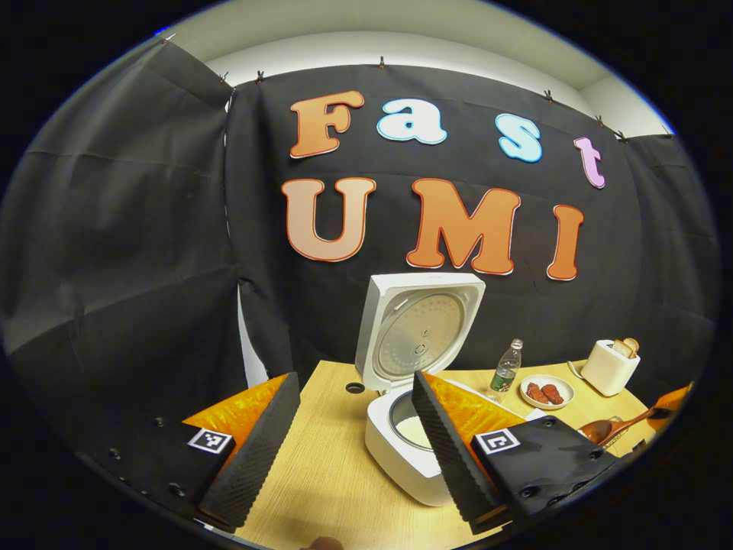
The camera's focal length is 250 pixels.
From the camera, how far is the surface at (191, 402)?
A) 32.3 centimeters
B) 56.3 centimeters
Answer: B
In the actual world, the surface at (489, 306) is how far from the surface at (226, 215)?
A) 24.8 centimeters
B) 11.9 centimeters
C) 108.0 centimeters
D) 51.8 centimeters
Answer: C
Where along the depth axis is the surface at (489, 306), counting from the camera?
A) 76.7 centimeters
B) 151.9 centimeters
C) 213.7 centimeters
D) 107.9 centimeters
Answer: A
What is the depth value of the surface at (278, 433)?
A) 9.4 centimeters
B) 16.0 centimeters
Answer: A
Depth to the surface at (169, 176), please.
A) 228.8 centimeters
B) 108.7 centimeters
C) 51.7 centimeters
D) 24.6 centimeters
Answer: C
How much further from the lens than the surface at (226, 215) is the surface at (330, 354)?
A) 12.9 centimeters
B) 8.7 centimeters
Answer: A
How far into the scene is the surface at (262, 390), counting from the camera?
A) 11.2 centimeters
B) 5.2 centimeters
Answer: A
